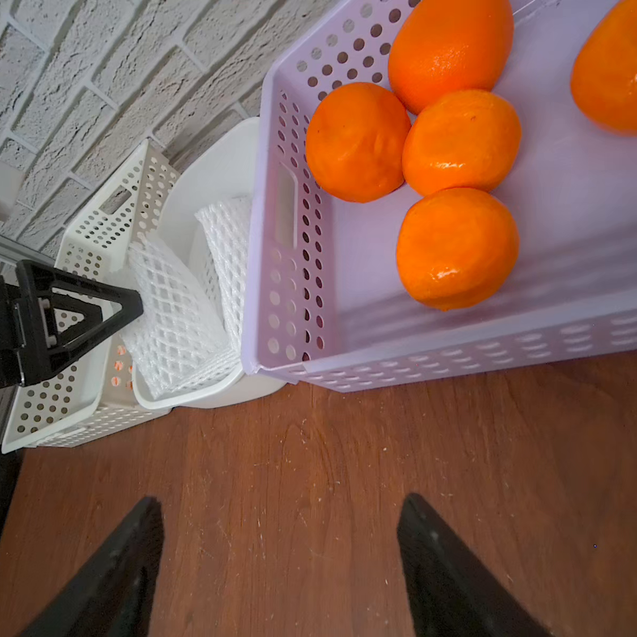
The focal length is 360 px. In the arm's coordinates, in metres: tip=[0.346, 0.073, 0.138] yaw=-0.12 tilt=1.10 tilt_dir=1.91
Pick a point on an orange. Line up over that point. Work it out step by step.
Orange: pixel (456, 253)
Where the gripper would land: (448, 512)
Offset right in the picture: about 0.038 m
Offset up in the picture: about 0.108 m
Picture right, in the arm's axes = (cos(yaw), sin(yaw)) = (cos(-0.12), sin(-0.12)) = (0.993, -0.120)
Picture up, in the arm's axes = (-sin(yaw), cos(yaw)) = (0.120, 0.993)
Move = offset right * picture right + offset up * picture up = 0.038 * (0.993, -0.120) + 0.108 * (0.120, 0.993) = (0.051, 0.103) m
New position = tip + move = (0.346, 0.073) + (0.051, 0.103) = (0.397, 0.176) m
Distance to move = sqrt(0.051^2 + 0.103^2) = 0.115 m
Lined up to begin with (within 0.02 m)? 0.115 >= 0.02, so no
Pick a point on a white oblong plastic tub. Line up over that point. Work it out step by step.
White oblong plastic tub: pixel (220, 175)
Where the gripper would land: (448, 512)
Offset right in the picture: about -0.164 m
Offset up in the picture: about 0.290 m
Picture right, in the arm's axes = (cos(yaw), sin(yaw)) = (cos(-0.12), sin(-0.12)) = (0.993, -0.120)
Picture up, in the arm's axes = (-sin(yaw), cos(yaw)) = (0.120, 0.993)
Move = offset right * picture right + offset up * picture up = -0.164 * (0.993, -0.120) + 0.290 * (0.120, 0.993) = (-0.128, 0.308) m
New position = tip + move = (0.346, 0.073) + (-0.128, 0.308) = (0.218, 0.381) m
Distance to move = sqrt((-0.128)^2 + 0.308^2) = 0.334 m
Lined up to begin with (within 0.02 m)? 0.334 >= 0.02, so no
